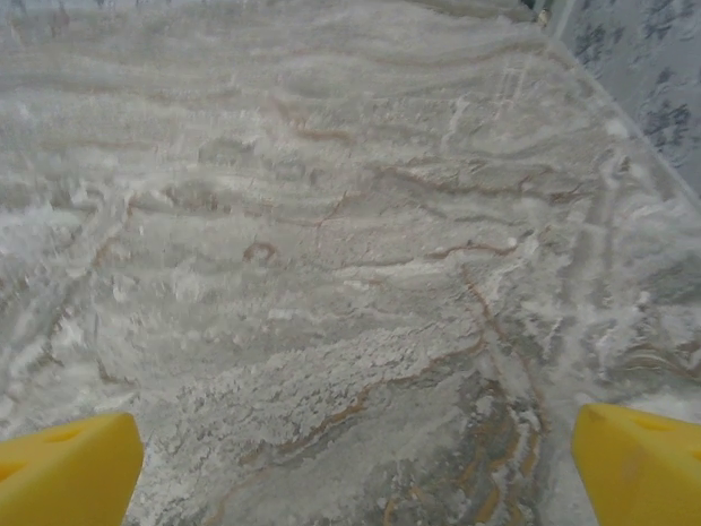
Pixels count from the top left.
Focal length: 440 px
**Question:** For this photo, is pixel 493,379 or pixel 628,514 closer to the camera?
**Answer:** Pixel 628,514.

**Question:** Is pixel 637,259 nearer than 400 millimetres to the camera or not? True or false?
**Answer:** True.

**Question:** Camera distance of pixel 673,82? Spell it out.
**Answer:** Three hundred thirteen millimetres.

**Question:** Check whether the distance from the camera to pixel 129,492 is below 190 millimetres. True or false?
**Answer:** True.

